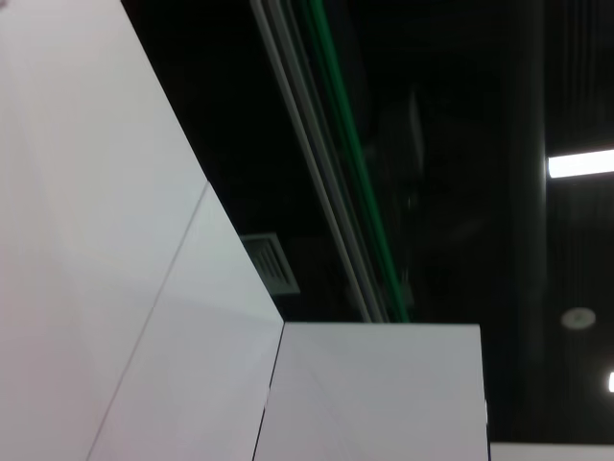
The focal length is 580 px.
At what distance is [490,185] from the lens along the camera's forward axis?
2.687 m

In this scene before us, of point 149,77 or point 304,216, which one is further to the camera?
point 304,216

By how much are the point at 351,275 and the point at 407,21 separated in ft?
3.954

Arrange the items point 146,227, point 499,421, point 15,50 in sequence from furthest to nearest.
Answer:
point 499,421 → point 146,227 → point 15,50

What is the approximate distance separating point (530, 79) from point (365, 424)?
1.772m

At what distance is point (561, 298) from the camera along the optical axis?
3.321m

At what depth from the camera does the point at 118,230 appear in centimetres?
70.4

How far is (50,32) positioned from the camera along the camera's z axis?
0.622 m

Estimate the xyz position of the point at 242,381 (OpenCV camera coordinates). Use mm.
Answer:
(-99, 250, 989)

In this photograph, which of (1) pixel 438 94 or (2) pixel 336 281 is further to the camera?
(2) pixel 336 281

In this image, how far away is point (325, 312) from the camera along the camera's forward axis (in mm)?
3269

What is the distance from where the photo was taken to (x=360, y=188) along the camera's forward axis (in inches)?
102.64

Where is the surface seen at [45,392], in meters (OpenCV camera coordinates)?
(-0.250, 0.156, 0.579)

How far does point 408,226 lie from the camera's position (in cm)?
292.6

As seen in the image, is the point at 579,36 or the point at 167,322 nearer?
the point at 167,322

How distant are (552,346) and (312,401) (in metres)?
3.000

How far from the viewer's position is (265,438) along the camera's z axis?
1.024 m

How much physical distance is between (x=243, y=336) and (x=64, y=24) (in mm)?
563

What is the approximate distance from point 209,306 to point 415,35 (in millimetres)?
1664

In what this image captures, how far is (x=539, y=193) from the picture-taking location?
8.862 ft

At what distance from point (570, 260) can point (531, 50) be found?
4.364 ft

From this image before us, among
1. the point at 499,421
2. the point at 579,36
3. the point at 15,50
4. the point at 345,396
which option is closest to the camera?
the point at 15,50

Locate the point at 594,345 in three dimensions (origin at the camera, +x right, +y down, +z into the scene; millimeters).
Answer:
(1780, 677, 3580)
